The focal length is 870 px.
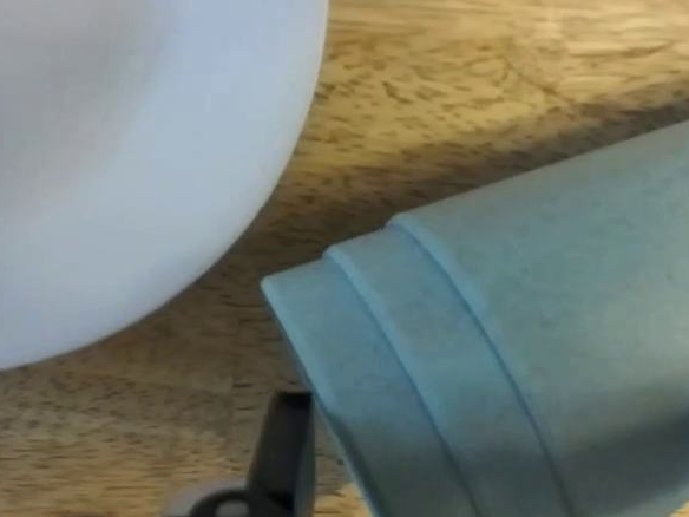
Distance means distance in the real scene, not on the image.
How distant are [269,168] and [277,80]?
0.018m

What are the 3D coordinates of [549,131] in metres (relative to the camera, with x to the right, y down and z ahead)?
(0.050, -0.031, 0.213)

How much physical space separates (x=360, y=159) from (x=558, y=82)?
5.1 cm

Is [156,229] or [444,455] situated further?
[156,229]

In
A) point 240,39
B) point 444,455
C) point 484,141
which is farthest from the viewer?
point 484,141

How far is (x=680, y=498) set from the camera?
0.160 m

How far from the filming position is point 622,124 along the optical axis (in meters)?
0.215

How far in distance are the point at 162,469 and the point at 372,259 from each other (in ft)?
0.352

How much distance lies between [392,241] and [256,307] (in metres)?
0.066

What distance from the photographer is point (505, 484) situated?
143mm

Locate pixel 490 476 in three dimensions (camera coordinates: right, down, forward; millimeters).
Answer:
(25, 37, 142)

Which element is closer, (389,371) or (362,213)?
(389,371)

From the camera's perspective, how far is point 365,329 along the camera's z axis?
152mm

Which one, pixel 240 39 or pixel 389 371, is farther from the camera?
pixel 240 39

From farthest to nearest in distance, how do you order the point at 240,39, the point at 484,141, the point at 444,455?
1. the point at 484,141
2. the point at 240,39
3. the point at 444,455

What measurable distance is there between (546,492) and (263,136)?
0.094 meters

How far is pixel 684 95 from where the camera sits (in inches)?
8.46

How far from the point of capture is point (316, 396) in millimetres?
151

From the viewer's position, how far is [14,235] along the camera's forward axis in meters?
0.193

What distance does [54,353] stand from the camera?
19.7 centimetres

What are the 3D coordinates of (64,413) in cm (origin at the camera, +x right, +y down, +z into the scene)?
(-7.1, 4.0, 22.2)

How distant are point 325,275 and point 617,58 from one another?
3.85 inches

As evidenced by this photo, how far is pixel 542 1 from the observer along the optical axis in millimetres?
201
